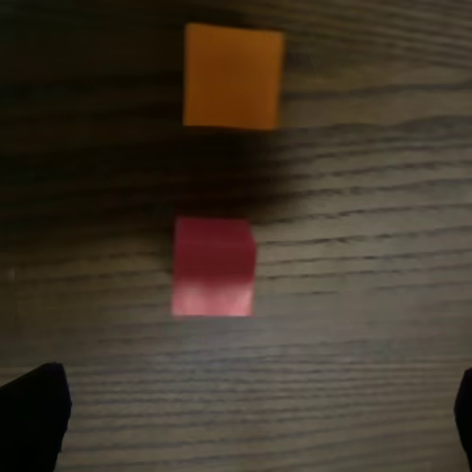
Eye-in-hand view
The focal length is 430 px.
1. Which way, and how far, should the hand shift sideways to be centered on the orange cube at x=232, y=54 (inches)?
Left: 0.4 in
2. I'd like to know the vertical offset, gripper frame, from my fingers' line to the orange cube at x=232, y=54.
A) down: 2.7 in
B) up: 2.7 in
B
